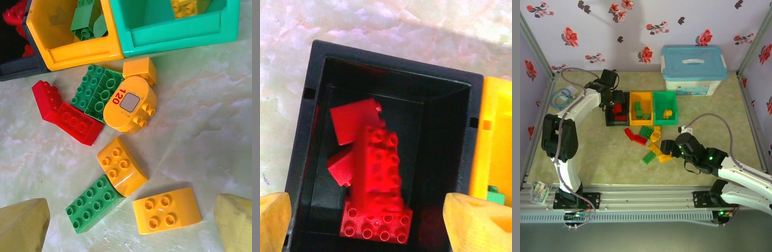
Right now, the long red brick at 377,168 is 0.07 meters from the gripper tips.
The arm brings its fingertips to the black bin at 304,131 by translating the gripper 0.04 meters to the left, 0.01 meters up and 0.04 meters forward.
